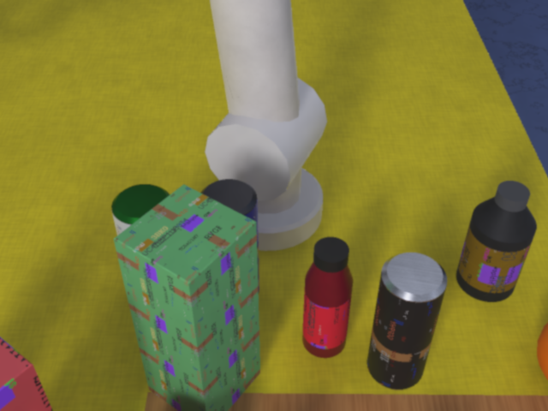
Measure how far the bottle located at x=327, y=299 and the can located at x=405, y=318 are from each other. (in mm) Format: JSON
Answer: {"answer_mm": 73}
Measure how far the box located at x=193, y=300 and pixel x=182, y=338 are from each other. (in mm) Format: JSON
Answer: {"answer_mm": 55}
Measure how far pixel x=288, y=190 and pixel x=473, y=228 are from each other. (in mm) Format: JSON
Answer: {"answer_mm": 195}
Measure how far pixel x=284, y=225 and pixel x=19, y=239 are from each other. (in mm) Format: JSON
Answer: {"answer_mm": 296}
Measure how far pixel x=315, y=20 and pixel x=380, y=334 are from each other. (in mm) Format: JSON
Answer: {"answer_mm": 707}
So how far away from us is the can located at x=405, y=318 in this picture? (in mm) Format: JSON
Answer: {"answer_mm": 532}
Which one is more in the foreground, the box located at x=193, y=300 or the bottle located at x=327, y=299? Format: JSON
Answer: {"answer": "box"}
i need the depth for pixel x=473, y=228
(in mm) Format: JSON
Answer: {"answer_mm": 644}
